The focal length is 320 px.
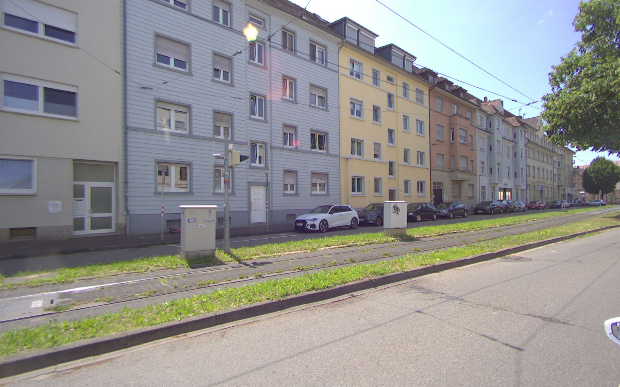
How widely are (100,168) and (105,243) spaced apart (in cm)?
404

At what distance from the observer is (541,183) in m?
68.5

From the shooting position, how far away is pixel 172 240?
533 inches

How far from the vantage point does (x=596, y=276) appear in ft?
20.3

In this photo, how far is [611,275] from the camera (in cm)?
633

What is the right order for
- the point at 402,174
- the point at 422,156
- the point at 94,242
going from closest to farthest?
the point at 94,242 < the point at 402,174 < the point at 422,156

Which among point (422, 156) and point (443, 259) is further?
point (422, 156)

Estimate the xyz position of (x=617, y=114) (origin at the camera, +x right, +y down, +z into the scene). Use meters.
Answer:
(19.97, -5.13, 20.78)

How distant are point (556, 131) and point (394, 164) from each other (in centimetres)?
1333

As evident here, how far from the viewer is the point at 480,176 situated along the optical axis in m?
44.5

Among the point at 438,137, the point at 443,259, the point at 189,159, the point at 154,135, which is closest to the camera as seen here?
the point at 443,259

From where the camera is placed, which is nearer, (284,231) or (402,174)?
(284,231)

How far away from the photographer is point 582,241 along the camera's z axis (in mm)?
11155

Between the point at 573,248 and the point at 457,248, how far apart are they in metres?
3.84

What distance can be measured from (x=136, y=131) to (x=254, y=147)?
6629 mm

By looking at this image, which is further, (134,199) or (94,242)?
(134,199)

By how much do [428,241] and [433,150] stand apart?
1016 inches

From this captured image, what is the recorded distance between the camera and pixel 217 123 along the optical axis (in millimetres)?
17933

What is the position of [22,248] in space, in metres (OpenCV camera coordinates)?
(-9.89, 1.74, 10.86)

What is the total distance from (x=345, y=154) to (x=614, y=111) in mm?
17820

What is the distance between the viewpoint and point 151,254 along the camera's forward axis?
32.6 feet

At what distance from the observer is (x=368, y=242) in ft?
38.4

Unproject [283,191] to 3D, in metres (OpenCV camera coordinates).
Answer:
(-1.89, -0.26, 21.07)
